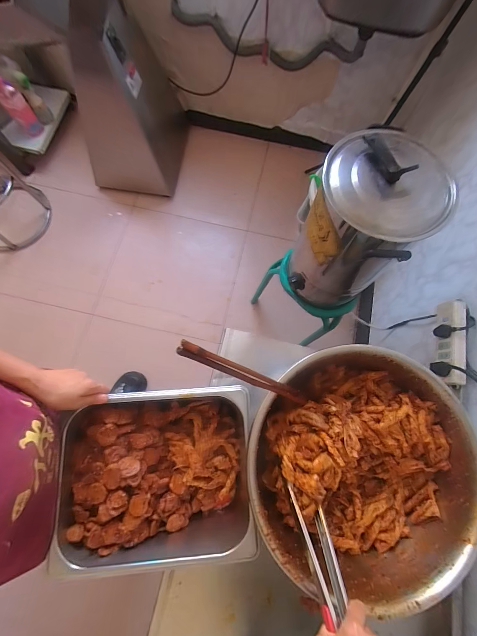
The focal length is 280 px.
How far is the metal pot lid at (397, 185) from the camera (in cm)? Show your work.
Edge pixels: (322, 185), (456, 185)
Physical size ≈ 25.1 cm
Size in the image = 456 − 322 = 134 px
Depth = focal length × physical size ÷ size in the image = 280 × 25.1 ÷ 134 = 52.4 cm
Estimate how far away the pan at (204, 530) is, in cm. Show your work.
Edge pixels: (48, 553), (258, 553)
Physical size ≈ 38.5 cm
Size in the image = 258 − 48 = 210 px
Depth = focal length × physical size ÷ size in the image = 280 × 38.5 ÷ 210 = 51.3 cm
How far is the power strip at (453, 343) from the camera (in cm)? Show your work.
Edge pixels: (451, 300), (451, 386)
Physical size ≈ 20.3 cm
Size in the image = 386 − 300 = 86 px
Depth = focal length × physical size ÷ size in the image = 280 × 20.3 ÷ 86 = 66.1 cm
